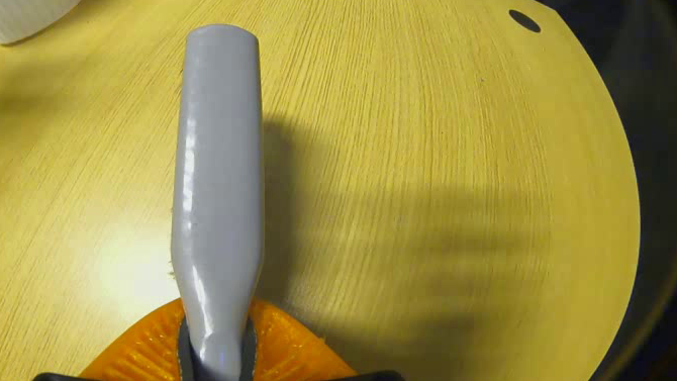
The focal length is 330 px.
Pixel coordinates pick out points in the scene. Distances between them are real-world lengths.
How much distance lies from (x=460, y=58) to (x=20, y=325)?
40.2 cm

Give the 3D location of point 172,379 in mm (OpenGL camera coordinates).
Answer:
(-40, -62, -71)

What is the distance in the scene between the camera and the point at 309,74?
22.4 centimetres

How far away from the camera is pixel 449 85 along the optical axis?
0.24 m

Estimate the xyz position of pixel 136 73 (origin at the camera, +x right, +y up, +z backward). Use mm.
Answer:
(-147, 107, -208)

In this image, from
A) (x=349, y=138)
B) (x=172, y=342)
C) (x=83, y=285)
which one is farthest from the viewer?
(x=349, y=138)

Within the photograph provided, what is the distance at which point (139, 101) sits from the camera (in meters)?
0.20

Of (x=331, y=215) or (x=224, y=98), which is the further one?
(x=331, y=215)

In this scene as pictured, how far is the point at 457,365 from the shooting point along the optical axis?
0.16m

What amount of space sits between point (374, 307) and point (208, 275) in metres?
0.10

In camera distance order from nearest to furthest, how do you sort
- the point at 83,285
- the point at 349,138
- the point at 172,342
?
the point at 172,342
the point at 83,285
the point at 349,138

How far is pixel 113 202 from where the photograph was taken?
16.2cm

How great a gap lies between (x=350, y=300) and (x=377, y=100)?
14.4 cm

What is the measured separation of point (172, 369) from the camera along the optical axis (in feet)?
0.25

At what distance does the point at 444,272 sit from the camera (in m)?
0.18

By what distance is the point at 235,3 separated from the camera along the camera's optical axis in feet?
0.84

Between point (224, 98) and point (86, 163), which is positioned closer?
point (224, 98)

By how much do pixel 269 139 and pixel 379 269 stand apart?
0.11m

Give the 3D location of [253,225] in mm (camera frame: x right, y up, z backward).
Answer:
(-27, -13, -106)

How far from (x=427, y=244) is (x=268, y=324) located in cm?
10.9

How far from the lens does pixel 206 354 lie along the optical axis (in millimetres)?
89

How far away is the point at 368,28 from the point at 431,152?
5.37 inches

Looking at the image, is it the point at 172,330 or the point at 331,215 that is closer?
the point at 172,330
